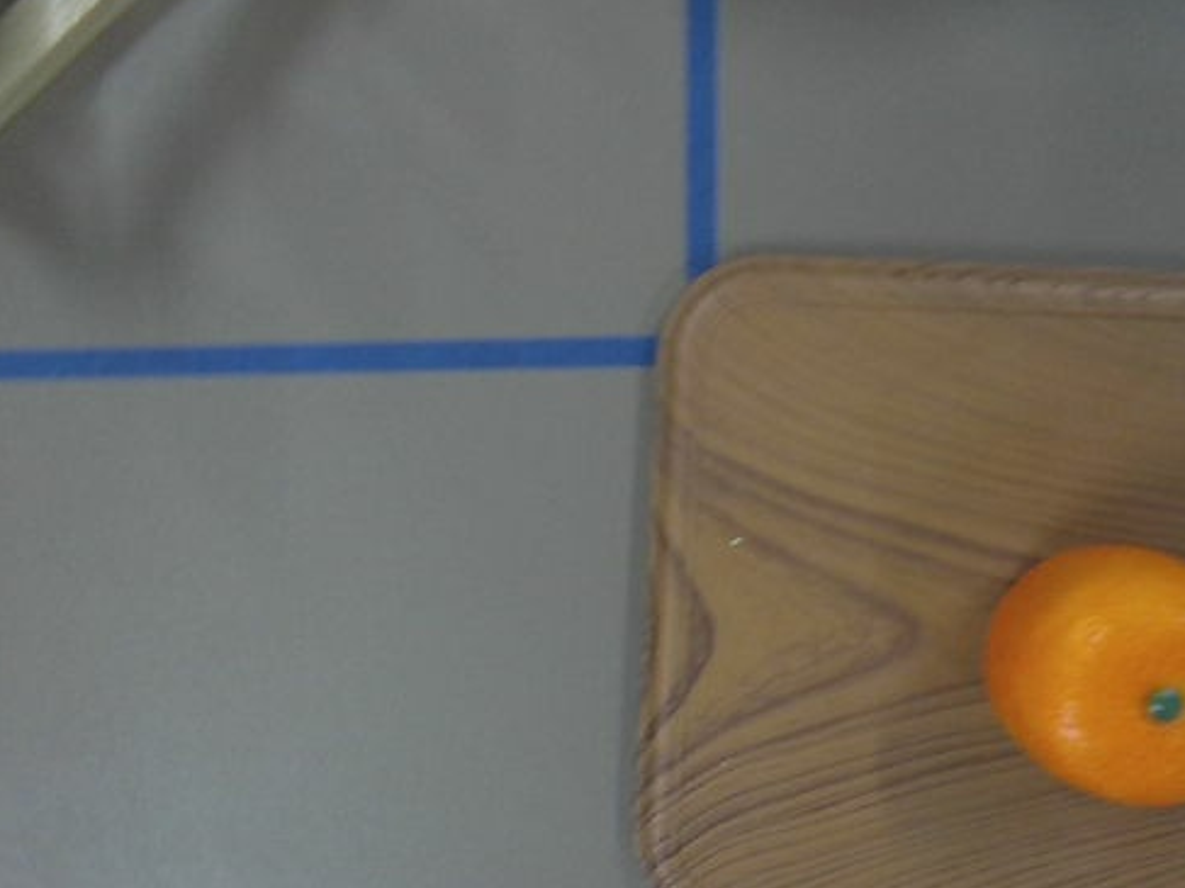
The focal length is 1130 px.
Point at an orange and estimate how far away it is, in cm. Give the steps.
Pixel: (1127, 675)
Opposite edges: (1072, 784), (1184, 560)
Size in the image = sqrt((1184 - 1072)^2 + (784 - 560)^2) = 250 px
True size: about 7.0 cm
Distance = focal length * true size / size in the image = 1130 * 7.0 / 250 = 31.6 cm
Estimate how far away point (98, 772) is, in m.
0.39
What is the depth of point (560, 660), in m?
0.38
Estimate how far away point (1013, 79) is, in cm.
35.7
